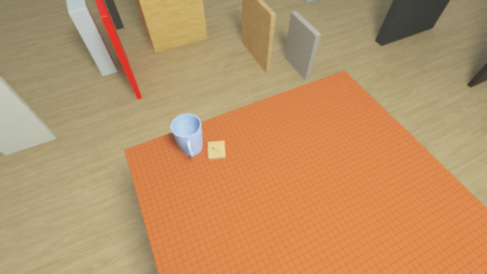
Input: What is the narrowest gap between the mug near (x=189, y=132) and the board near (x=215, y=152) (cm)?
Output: 2.0 cm
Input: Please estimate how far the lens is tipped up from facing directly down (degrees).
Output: 35 deg
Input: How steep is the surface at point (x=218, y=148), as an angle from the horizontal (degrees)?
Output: 2 deg
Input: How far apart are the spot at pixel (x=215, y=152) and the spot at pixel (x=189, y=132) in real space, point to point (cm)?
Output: 12.5 cm
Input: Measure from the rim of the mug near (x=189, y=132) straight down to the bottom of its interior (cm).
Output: 12.7 cm
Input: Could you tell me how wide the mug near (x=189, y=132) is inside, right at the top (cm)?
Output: 9.4 cm
